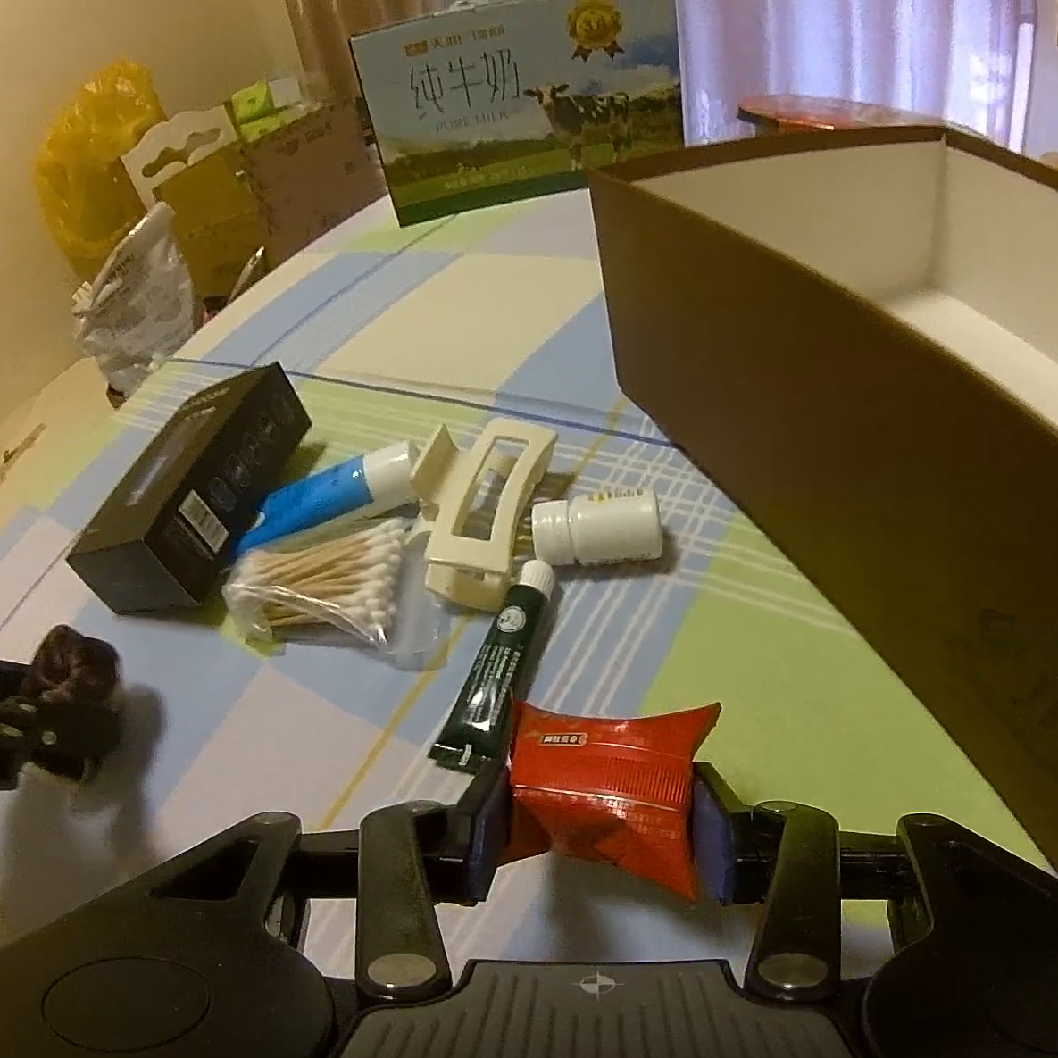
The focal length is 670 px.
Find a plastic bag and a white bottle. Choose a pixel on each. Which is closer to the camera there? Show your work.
Plastic bag: at (138, 295), depth ~ 91.0 cm
White bottle: at (598, 530), depth ~ 24.4 cm
Comparison: 24.4 < 91.0
Answer: white bottle
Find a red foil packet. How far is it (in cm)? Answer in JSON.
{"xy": [607, 789], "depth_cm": 13.1}
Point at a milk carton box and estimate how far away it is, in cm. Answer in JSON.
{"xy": [518, 97], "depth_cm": 44.5}
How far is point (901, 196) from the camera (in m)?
0.31
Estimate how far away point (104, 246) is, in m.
1.05
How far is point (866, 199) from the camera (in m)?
0.30
